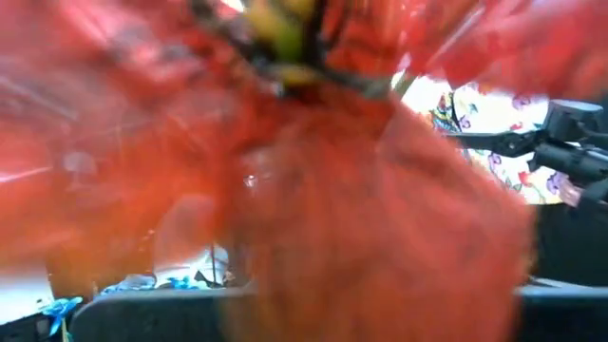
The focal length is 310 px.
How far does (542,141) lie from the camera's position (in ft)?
2.072

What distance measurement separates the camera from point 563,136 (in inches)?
23.46

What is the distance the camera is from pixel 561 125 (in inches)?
23.17

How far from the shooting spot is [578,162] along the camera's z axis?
22.85 inches

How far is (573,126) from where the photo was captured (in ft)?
1.903

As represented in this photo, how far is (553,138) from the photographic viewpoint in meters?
0.611
